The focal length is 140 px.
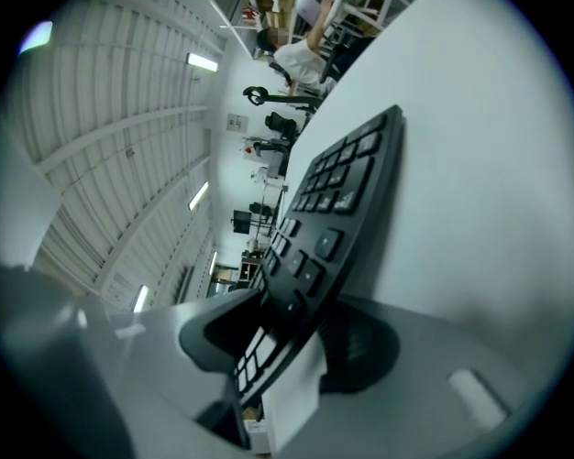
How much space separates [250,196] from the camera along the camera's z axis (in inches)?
186.00

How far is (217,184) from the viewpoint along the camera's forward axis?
4377 mm

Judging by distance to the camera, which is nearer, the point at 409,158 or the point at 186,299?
the point at 409,158

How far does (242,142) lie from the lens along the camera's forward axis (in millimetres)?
3374

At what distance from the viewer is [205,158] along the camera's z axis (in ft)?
11.48

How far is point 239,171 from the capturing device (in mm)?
4048

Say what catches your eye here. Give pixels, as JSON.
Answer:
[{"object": "keyboard", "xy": [345, 193]}]

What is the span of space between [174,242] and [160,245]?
0.62 m

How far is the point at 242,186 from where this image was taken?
443.1cm

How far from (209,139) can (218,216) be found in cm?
304.3

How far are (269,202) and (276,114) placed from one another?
290.4cm

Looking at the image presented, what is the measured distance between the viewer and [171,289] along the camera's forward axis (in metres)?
2.94

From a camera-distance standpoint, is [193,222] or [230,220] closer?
[193,222]

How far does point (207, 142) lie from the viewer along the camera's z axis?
10.914 ft

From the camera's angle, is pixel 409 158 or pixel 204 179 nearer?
pixel 409 158

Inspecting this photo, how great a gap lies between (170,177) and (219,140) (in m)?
1.81

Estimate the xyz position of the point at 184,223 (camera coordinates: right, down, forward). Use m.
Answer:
(-2.984, -0.171, 3.499)

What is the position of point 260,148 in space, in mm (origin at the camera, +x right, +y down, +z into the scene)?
(-538, -1651, 2555)
